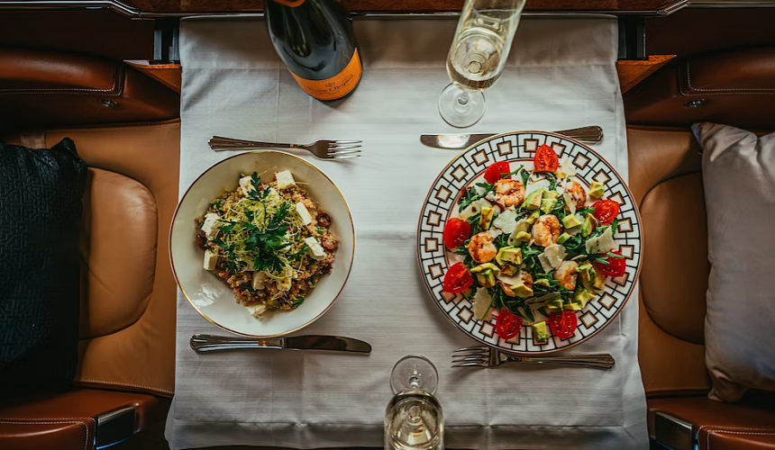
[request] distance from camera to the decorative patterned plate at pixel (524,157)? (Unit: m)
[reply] 0.689 meters
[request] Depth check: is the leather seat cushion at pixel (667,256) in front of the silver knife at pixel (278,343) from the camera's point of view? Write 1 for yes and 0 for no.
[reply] 0
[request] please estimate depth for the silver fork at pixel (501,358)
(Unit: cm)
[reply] 72.6 centimeters
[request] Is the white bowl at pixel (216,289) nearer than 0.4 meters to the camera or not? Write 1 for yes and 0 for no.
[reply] 0
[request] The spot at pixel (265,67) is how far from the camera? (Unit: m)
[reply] 0.741 meters
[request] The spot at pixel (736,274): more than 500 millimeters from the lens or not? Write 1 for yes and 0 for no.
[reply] 1
